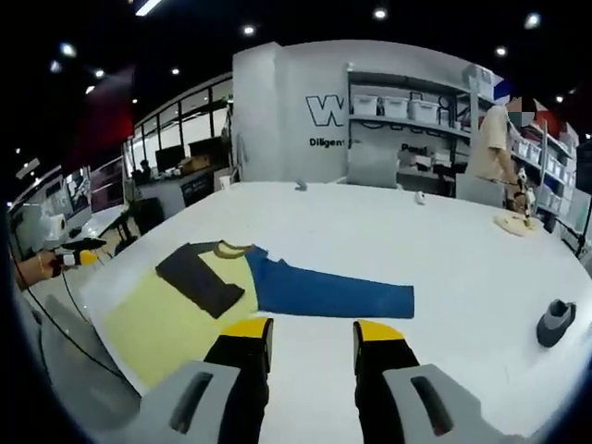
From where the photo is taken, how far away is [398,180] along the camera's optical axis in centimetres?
192.1

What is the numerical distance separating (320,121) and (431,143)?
1.607 meters

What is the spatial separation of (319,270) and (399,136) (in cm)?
256.3

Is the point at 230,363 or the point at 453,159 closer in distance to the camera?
the point at 230,363

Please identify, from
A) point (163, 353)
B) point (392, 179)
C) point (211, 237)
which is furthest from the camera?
point (392, 179)

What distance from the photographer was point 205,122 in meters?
3.217

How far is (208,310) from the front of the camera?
33.4 cm

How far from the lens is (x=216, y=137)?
10.278ft

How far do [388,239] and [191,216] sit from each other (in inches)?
31.63

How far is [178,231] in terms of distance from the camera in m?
0.653

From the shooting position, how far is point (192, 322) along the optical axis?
0.996ft

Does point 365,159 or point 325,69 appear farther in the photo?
point 325,69

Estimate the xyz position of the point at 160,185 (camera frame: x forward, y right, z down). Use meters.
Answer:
(1.991, -1.943, -0.606)

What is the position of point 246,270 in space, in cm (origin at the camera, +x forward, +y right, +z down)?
(44.5, -14.6, 9.4)

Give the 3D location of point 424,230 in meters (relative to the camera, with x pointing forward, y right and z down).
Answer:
(0.587, 0.399, -0.002)

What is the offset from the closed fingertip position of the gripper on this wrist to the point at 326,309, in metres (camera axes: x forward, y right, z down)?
(0.216, 0.025, 0.090)

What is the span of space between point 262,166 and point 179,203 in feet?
4.182

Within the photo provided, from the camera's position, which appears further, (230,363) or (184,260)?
(184,260)

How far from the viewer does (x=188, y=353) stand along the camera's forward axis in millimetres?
240

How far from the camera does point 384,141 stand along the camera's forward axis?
2322 millimetres

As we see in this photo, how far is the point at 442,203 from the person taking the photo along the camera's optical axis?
82.1 cm

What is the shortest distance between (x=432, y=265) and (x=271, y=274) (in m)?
0.403

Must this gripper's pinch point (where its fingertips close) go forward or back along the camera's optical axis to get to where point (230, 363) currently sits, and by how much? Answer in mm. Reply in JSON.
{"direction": "back", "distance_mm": 67}

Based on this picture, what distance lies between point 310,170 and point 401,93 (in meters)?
1.782

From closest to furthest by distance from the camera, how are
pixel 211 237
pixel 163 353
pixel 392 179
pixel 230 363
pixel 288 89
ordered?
pixel 230 363
pixel 163 353
pixel 211 237
pixel 392 179
pixel 288 89

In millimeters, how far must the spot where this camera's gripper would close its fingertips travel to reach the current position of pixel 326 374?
186

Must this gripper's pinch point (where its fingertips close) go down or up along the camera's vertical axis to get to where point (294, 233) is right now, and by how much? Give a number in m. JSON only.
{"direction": "up", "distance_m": 0.048}
